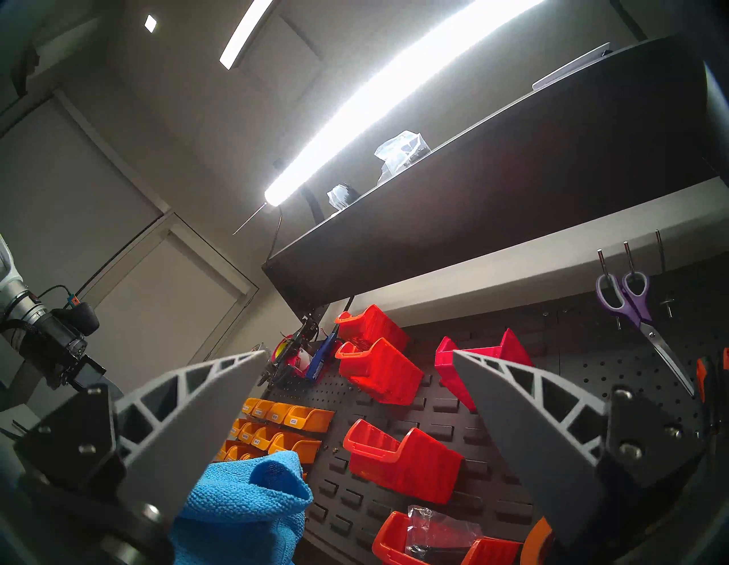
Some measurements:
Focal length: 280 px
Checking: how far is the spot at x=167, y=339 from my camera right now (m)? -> 2.09
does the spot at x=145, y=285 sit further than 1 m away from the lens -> Yes.
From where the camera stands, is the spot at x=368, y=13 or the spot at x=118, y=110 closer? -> spot at x=368, y=13
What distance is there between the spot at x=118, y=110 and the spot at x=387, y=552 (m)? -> 3.52
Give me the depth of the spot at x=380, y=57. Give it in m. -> 1.47
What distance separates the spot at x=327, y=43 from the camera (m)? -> 1.50
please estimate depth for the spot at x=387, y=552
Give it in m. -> 0.23
